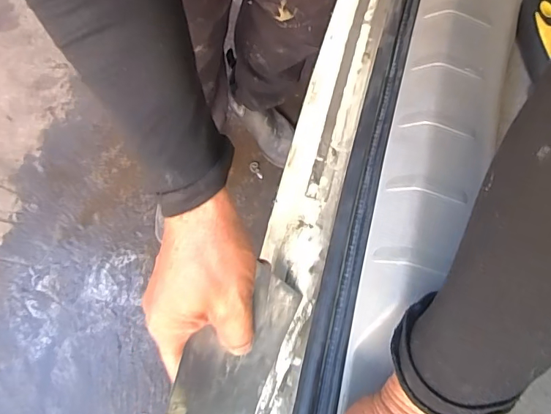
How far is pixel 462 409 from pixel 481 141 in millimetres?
204

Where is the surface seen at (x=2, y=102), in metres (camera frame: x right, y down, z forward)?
(-0.666, -0.254, 1.099)

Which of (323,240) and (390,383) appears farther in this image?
(323,240)

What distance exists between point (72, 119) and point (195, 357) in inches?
38.63

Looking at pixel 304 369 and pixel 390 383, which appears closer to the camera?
pixel 390 383

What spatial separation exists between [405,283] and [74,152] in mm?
1001

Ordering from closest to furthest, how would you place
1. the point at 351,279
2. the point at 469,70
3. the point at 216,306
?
the point at 216,306 → the point at 351,279 → the point at 469,70

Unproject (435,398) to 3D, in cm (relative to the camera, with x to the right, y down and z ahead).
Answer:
(7.8, 9.2, 21.2)

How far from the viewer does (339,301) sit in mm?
305

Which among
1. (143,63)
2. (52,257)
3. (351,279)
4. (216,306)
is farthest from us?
(52,257)

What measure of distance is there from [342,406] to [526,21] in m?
0.363

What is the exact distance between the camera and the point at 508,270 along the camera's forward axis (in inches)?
6.31

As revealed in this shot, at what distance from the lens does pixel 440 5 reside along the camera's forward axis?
0.371 m

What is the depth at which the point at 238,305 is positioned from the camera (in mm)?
276

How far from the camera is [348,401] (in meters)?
0.279

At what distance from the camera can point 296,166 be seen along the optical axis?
0.403 metres

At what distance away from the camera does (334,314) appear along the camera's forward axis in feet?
0.993

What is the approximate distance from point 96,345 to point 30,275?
22.0cm

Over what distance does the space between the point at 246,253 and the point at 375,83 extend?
0.180 metres

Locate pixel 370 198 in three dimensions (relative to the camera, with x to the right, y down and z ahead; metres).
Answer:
(0.071, -0.006, 0.326)

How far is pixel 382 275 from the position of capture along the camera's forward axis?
11.66 inches

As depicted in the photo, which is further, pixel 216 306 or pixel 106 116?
pixel 106 116

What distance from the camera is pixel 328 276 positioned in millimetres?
310
